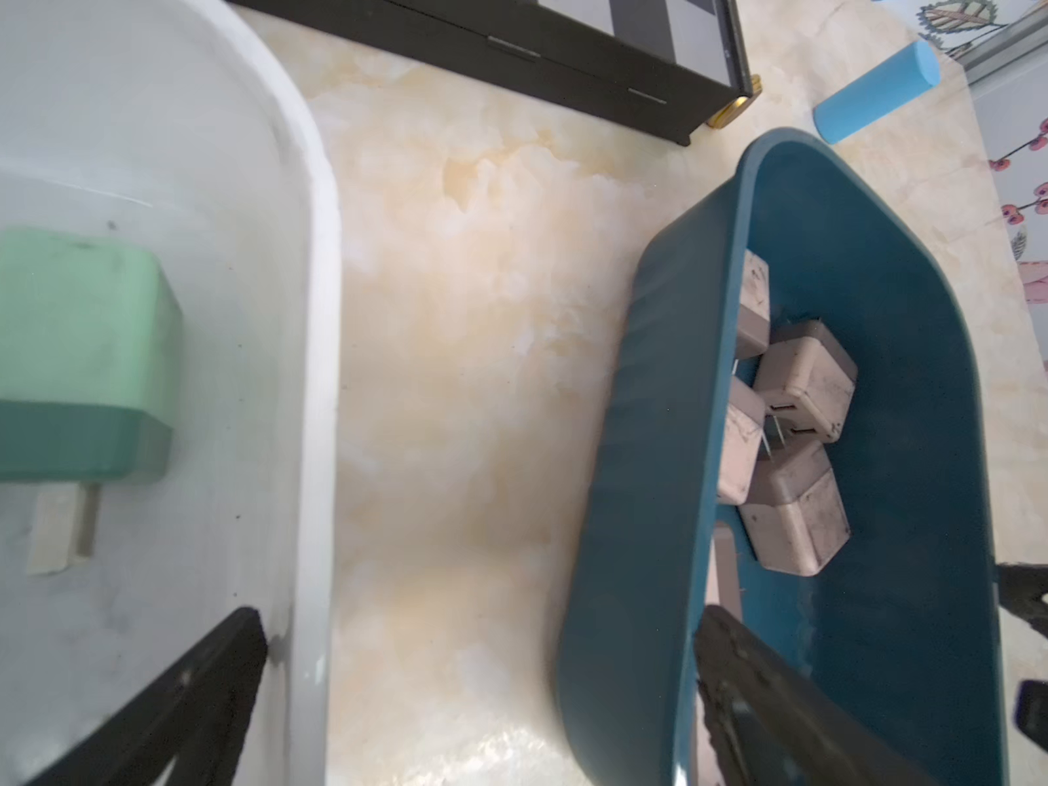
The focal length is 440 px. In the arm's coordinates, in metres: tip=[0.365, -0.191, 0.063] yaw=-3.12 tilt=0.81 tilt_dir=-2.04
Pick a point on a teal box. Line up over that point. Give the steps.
Teal box: pixel (629, 477)
Spot straight below the gripper: (414, 589)
Error right in the image ≈ 0.067 m
Error up in the image ≈ 0.033 m
Image right, in the arm's axes = (cos(yaw), sin(yaw)) = (cos(-3.12), sin(-3.12)) = (-1.000, -0.022)
Image up, in the arm's axes = (-sin(yaw), cos(yaw)) = (0.022, -1.000)
Move = error right · image right + error up · image up = 0.067 · (-1.000, -0.022) + 0.033 · (0.022, -1.000) = (-0.066, -0.034) m
New position = tip + move = (0.365, -0.191) + (-0.066, -0.034) = (0.299, -0.225) m
Distance to move = √((-0.066)² + (-0.034)²) = 0.074 m
Lined up already (within 0.02 m)? 0.074 ≥ 0.02, so no
